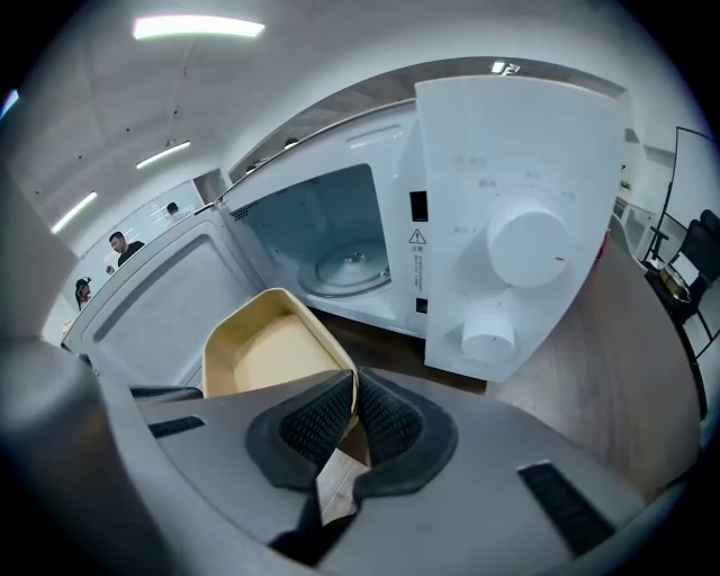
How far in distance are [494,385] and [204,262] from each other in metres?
0.47

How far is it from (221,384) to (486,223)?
0.805 ft

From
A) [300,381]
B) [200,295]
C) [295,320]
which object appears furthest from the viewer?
[200,295]

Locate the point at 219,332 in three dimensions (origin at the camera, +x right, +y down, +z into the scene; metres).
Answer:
(-0.150, 0.052, 0.151)

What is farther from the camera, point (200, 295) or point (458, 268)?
point (200, 295)

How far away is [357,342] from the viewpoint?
25.9 cm

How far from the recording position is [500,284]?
8.2 centimetres

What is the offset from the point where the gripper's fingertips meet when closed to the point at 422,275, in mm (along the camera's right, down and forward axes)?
(65, -62, 39)

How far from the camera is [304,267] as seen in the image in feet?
1.21

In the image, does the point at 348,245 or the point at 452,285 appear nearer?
the point at 452,285

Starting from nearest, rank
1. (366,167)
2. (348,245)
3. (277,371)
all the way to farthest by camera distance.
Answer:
(366,167)
(277,371)
(348,245)

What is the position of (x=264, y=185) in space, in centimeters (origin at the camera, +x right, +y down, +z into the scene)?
(-10.5, -11.3, 16.2)

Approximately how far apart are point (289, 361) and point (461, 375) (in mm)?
201

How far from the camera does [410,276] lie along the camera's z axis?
0.507ft

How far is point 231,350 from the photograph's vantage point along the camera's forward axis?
6.14 inches

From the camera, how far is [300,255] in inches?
15.77

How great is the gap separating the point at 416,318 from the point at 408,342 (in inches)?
2.42

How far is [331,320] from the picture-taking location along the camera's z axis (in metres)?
0.31

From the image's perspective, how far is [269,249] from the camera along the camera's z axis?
333 millimetres

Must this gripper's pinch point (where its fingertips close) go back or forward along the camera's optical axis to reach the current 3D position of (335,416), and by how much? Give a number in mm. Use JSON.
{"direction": "back", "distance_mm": 25}

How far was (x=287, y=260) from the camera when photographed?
0.38 metres

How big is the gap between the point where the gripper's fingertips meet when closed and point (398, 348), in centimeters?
14.6

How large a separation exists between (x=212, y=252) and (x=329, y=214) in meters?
0.32

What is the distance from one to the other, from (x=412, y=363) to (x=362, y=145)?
240 mm

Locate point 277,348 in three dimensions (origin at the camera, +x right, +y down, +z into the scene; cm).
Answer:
(-8.5, 6.7, 16.3)

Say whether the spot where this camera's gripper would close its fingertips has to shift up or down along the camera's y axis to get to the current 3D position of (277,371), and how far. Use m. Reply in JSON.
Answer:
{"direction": "down", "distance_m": 0.034}
